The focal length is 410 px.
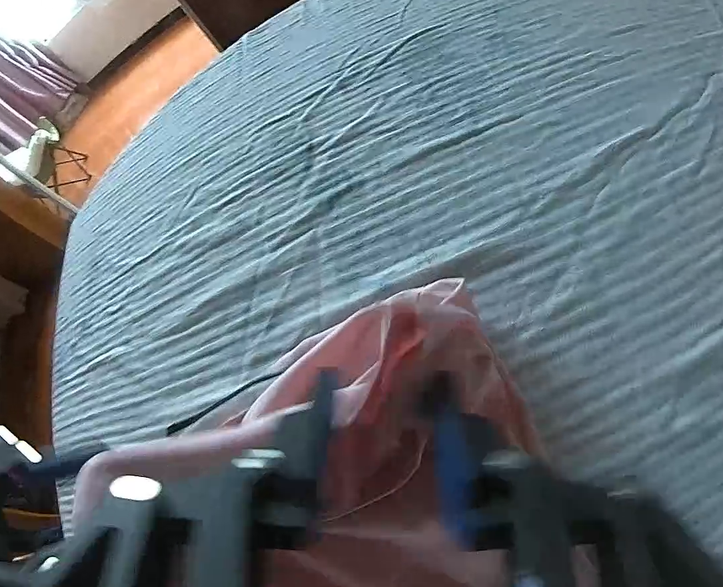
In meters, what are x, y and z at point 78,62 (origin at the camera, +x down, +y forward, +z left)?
(-2.111, 2.710, 2.704)

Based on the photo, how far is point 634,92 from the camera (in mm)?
198

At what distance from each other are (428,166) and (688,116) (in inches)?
6.92

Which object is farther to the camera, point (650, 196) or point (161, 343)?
point (161, 343)

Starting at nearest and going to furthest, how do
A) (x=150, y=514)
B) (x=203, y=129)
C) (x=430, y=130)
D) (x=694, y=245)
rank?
(x=150, y=514), (x=694, y=245), (x=430, y=130), (x=203, y=129)

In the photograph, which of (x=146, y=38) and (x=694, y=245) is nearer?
(x=694, y=245)

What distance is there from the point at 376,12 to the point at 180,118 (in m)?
0.233

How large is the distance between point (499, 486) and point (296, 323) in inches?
6.86

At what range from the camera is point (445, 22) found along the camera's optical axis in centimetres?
28.5

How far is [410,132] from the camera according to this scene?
250 mm

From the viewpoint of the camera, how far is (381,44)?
0.989 feet

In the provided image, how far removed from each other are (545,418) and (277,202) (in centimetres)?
21.1

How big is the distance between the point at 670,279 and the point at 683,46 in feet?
0.667

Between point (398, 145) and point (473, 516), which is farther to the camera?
point (398, 145)

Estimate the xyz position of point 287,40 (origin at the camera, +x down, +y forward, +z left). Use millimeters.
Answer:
(-262, 365, 80)

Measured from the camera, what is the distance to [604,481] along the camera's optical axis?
141 mm

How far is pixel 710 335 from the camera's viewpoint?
0.140 m

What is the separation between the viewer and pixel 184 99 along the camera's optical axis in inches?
15.83

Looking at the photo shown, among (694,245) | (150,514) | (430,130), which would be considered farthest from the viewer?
(430,130)

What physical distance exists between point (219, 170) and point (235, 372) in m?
0.172

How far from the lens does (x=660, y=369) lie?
0.147m

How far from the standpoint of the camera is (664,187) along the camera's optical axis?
0.566 feet

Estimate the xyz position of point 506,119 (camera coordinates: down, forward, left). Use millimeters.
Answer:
(-107, 226, -89)
